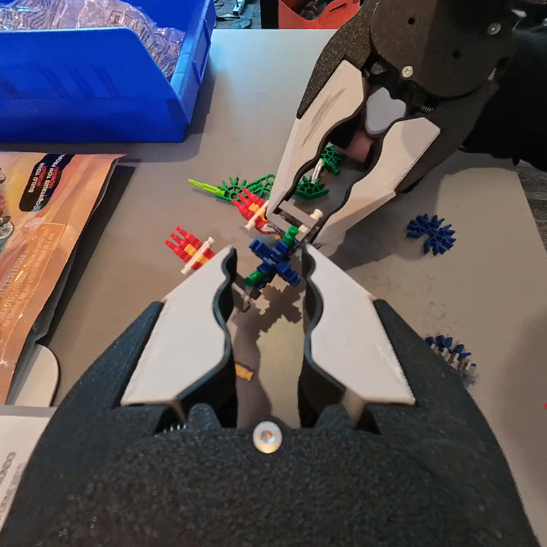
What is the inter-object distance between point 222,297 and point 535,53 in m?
0.30

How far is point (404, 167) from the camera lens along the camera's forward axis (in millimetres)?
153

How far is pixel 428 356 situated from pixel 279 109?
31.0 centimetres

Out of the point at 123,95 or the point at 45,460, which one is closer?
the point at 45,460

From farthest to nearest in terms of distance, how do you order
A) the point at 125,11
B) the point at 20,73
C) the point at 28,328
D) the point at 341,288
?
the point at 125,11 → the point at 20,73 → the point at 28,328 → the point at 341,288

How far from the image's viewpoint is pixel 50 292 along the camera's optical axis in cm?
19.2

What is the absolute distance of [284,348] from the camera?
0.19 meters

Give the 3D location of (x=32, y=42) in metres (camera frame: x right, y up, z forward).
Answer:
(-0.178, 0.171, 0.188)

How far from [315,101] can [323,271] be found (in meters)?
0.11

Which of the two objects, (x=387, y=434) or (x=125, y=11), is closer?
(x=387, y=434)

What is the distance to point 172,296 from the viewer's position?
95 millimetres

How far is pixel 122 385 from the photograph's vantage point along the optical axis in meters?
0.07

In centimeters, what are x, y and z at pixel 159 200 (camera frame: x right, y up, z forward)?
(-11.1, 7.1, 24.7)

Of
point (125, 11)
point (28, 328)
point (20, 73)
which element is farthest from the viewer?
point (125, 11)

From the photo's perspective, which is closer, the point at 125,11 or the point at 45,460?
the point at 45,460

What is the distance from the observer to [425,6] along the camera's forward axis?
136 mm

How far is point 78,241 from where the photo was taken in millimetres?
211

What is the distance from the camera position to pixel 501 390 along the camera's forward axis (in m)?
0.17

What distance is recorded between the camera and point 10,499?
3.03 inches

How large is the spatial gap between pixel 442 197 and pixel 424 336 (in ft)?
0.45

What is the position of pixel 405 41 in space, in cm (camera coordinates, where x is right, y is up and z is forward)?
(7.2, 12.7, 14.0)

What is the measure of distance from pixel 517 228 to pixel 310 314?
0.23m
